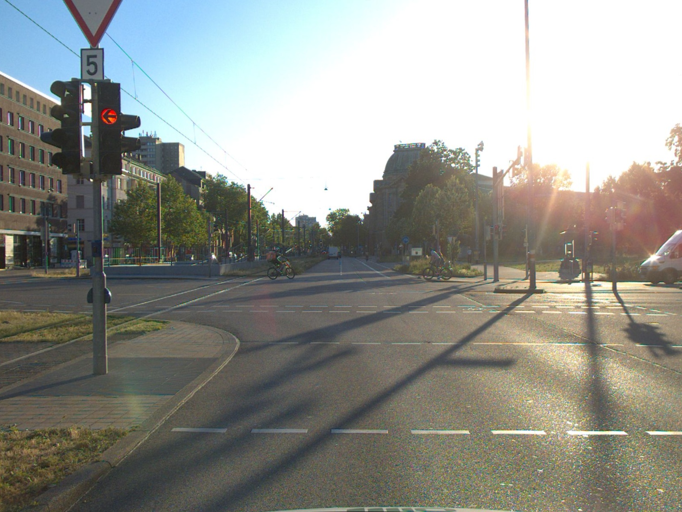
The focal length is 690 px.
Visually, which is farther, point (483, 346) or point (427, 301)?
point (427, 301)

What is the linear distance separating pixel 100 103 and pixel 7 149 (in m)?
78.8

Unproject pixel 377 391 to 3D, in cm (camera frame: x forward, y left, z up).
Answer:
(765, -40, -144)

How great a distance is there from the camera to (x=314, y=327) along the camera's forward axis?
46.5ft

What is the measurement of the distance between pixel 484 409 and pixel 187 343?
6293mm

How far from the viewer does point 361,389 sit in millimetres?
7751

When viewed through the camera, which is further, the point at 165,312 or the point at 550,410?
the point at 165,312

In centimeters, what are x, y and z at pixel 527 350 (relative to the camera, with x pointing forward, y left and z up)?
(1093, -299, -144)

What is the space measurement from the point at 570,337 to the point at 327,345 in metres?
4.54

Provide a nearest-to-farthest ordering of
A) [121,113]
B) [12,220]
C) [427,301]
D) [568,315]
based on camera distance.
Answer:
[121,113] < [568,315] < [427,301] < [12,220]

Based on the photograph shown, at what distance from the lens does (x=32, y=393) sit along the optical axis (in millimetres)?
7663

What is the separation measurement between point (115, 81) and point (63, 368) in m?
3.66

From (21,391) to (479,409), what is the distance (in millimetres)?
5007

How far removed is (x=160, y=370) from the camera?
906cm

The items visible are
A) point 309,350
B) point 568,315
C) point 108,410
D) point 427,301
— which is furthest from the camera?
point 427,301

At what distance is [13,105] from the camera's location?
80000 millimetres

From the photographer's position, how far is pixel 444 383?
8.26 metres

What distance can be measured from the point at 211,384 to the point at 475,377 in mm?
3208

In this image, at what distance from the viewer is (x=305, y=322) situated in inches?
595

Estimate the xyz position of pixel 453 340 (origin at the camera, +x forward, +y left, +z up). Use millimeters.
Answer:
(12308, -2019, -1450)

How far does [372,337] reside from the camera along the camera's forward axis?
42.2 feet

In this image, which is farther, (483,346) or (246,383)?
(483,346)

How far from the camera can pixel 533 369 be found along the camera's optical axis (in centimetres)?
907
